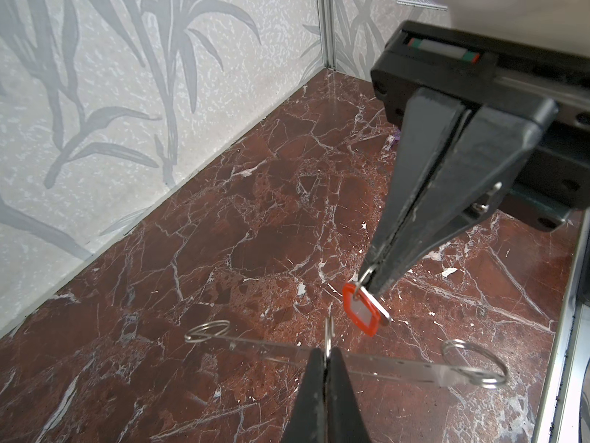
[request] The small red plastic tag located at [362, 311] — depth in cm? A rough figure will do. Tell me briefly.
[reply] About 12 cm from the camera.
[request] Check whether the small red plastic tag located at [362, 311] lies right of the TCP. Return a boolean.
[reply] true
